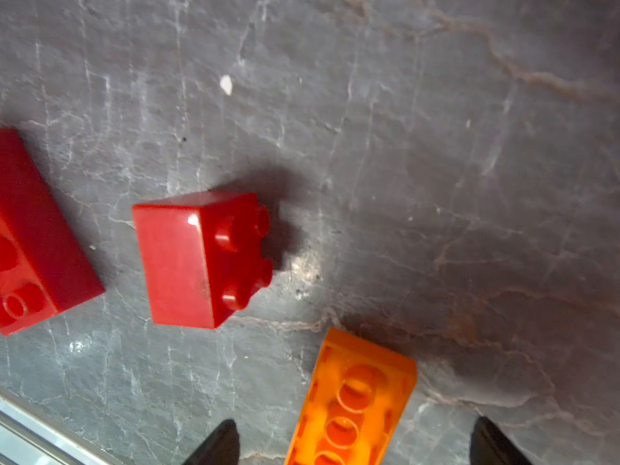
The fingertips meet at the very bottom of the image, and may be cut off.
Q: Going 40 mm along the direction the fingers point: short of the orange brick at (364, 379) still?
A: no
